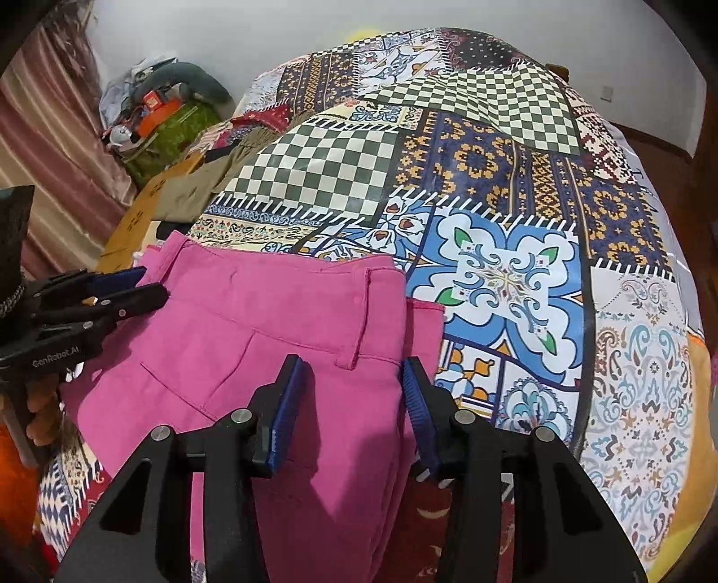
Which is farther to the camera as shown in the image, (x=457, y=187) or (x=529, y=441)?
(x=457, y=187)

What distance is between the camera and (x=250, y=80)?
114.7 cm

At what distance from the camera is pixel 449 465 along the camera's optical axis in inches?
2.40

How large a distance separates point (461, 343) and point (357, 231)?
0.419 feet

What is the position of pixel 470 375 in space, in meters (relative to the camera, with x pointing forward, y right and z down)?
(0.125, 0.059, 0.039)

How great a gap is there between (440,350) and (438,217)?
4.96 inches

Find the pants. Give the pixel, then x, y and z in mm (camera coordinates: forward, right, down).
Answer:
(269, 341), at (133, -40, 22)

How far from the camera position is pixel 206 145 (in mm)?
772

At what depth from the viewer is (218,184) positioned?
15.76 inches

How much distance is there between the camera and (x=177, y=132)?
1.090m

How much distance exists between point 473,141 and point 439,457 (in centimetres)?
26.8

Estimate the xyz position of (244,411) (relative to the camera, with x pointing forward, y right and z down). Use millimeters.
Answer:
(77, -33, 36)

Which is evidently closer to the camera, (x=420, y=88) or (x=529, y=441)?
(x=529, y=441)

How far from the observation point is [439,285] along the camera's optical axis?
17.0cm

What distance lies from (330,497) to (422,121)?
0.306m

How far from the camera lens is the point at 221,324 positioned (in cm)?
14.4

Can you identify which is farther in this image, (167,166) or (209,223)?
(167,166)

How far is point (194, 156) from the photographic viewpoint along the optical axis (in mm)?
683
